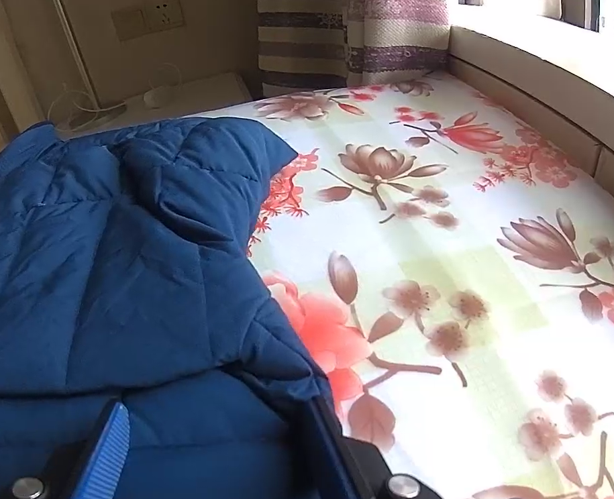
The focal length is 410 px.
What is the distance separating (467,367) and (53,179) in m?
0.25

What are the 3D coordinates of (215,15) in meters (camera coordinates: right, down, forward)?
(-0.194, -0.598, 0.909)

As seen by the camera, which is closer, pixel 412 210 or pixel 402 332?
pixel 402 332

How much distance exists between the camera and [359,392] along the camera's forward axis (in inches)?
5.56

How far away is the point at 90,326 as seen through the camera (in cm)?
13.0

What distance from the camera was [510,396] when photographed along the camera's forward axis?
13.5 centimetres

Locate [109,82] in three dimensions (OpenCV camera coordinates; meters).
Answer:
(-0.483, -0.452, 0.927)

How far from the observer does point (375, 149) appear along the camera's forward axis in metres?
0.28

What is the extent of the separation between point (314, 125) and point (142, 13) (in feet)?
2.68

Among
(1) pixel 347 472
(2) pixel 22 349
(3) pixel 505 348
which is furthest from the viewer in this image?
(3) pixel 505 348

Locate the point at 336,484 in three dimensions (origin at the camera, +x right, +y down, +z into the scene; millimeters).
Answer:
(8, 49, 78)

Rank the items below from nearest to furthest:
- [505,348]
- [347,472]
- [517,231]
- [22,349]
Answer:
[347,472] → [22,349] → [505,348] → [517,231]

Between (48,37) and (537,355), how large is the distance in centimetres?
113.6

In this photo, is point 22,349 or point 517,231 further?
point 517,231

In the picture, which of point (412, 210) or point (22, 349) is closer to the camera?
point (22, 349)

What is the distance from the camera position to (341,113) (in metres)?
0.34

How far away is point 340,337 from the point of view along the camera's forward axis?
161mm

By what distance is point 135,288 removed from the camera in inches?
5.62

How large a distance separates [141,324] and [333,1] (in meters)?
0.70

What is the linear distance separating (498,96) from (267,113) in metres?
0.22

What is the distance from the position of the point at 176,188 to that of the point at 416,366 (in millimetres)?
128

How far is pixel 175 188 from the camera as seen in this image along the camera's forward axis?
0.18 metres

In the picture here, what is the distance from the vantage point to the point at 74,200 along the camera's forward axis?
0.20 metres
